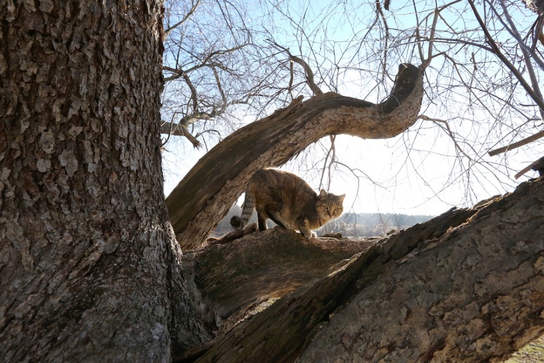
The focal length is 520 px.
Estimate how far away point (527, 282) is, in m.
0.952
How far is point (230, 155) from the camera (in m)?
1.896
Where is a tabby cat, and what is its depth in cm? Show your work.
Position in the image: (287, 203)
Opposite edges: (245, 197), (342, 210)
Apparent size = √((342 − 245)² + (210 − 197)²) = 98 px
True size ≈ 40.0 cm
Distance from the camera = focal length × true size ÷ apparent size = 520 × 40.0 ÷ 98 = 212.2 cm
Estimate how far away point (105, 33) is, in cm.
118.4
